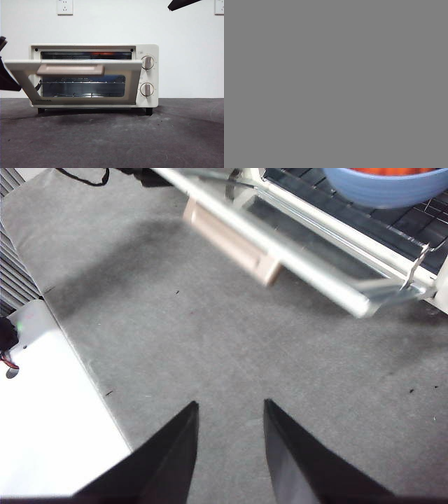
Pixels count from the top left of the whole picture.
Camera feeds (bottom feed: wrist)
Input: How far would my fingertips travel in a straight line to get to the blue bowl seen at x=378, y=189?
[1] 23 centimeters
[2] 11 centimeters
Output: [1]
